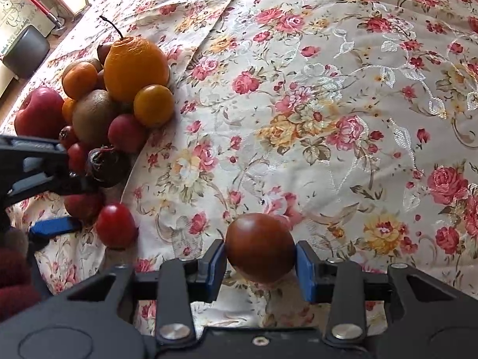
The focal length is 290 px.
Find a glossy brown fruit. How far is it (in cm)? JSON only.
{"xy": [260, 246], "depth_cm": 12.5}
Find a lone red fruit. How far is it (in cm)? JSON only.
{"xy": [116, 224], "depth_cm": 20.5}
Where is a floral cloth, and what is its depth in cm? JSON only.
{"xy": [373, 94], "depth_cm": 19.0}
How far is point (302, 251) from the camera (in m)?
0.116
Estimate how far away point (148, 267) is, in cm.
20.2
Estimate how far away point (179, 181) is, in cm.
21.7
